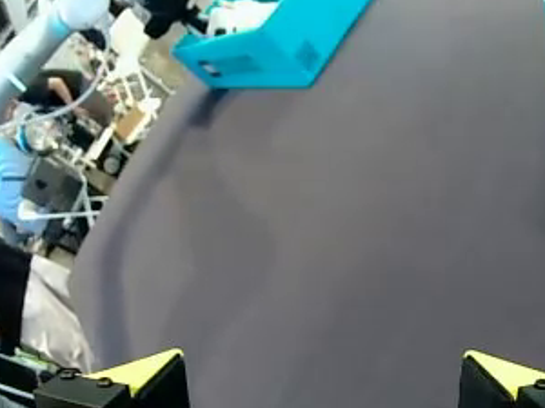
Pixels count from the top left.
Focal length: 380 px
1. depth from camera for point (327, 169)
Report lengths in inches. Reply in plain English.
The z-distance from the camera to point (327, 169) is 19.6 inches.
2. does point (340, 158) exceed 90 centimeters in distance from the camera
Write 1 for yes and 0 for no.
0
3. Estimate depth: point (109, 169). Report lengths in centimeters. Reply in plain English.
The depth of point (109, 169) is 336.4 centimeters.
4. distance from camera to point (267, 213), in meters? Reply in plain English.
In this image, the depth of point (267, 213) is roughly 0.533 meters.
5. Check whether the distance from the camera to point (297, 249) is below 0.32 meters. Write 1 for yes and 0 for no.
0
